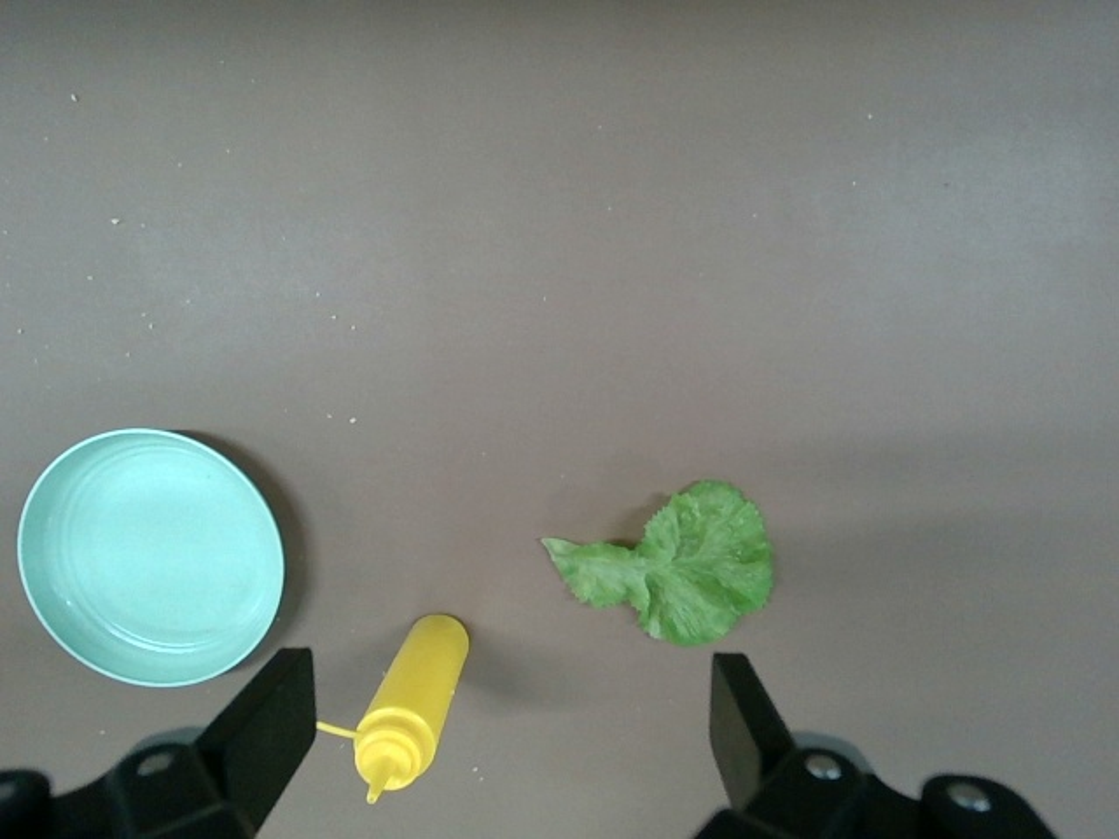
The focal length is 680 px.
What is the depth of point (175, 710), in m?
0.540
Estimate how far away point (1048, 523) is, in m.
0.505
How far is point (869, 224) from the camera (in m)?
0.480
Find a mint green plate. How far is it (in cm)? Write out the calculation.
Pixel: (149, 542)
Edges: (28, 497), (271, 618)
Span in pixels = sqrt((271 - 28)^2 + (618 - 497)^2) = 271 px
Physical span: about 19.7 cm
Distance from the camera = focal length * physical span / span in pixels = 680 * 19.7 / 271 = 49.4 cm
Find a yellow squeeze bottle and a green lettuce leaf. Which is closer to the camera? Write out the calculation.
Yellow squeeze bottle: pixel (397, 733), depth: about 37.9 cm
Green lettuce leaf: pixel (696, 572), depth: about 50.5 cm
Compare the depths: 37.9 < 50.5
Closer: yellow squeeze bottle
